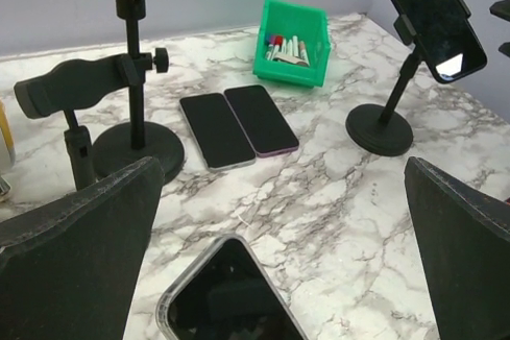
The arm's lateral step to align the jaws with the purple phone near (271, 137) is 4 cm left.
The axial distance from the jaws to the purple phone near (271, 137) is 28 cm.
